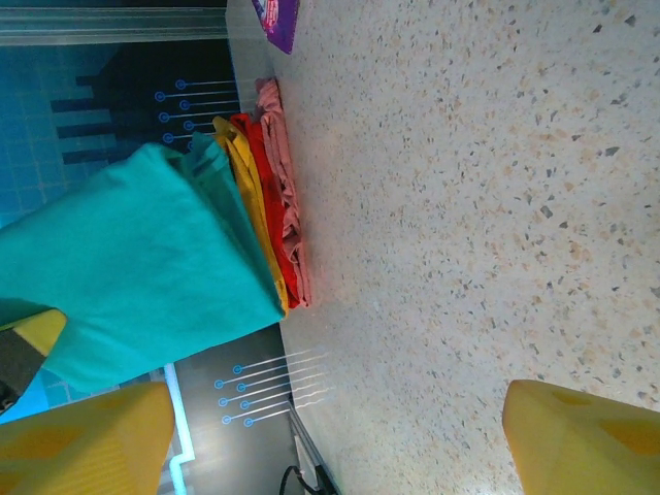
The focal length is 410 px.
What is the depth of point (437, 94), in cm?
17.5
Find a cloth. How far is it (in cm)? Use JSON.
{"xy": [269, 105], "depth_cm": 42.2}
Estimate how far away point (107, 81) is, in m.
0.694
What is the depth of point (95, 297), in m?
0.345
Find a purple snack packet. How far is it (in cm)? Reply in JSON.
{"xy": [275, 30], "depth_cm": 34.8}
